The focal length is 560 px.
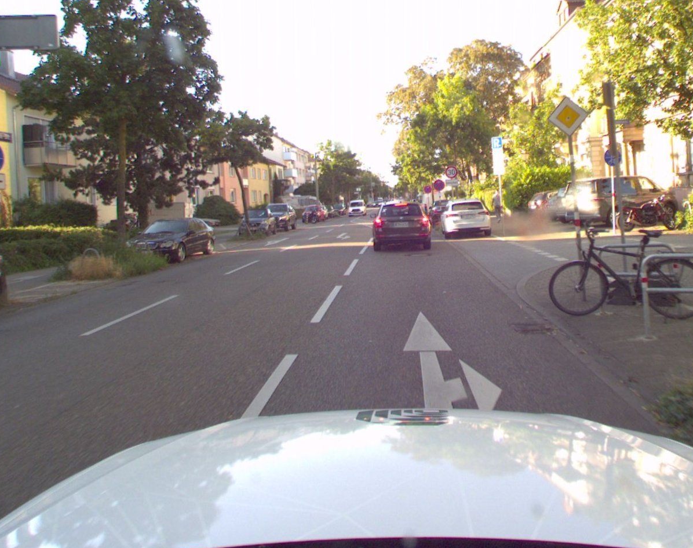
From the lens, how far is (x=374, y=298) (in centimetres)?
887

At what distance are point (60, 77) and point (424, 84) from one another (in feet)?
110

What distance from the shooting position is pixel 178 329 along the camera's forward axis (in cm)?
747

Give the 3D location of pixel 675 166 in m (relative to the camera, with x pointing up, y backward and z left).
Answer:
(4.82, -24.33, -15.25)

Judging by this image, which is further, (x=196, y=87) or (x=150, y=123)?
(x=150, y=123)

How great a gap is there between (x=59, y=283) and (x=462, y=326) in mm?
11471

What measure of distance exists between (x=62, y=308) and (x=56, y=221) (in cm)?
1950

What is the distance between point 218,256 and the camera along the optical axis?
2073 cm

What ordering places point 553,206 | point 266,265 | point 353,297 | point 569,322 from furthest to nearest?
point 553,206, point 266,265, point 353,297, point 569,322

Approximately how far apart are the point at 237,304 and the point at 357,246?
34.8 feet

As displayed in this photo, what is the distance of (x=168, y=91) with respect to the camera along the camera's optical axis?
17.6m

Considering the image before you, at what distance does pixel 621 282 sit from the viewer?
6527 millimetres

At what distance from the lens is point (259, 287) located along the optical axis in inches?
412

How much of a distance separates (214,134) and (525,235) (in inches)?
616

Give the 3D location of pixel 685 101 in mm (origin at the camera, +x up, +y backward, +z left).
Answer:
(5694, -17465, -11496)

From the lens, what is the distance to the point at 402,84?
50.2 m

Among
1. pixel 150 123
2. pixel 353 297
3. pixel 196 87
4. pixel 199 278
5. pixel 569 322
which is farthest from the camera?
pixel 150 123

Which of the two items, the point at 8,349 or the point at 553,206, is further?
the point at 553,206

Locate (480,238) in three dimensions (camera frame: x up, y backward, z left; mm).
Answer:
(1290, -20092, -4914)

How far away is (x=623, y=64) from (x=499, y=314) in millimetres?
15653

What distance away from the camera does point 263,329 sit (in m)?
7.14

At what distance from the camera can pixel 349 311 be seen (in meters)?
7.95
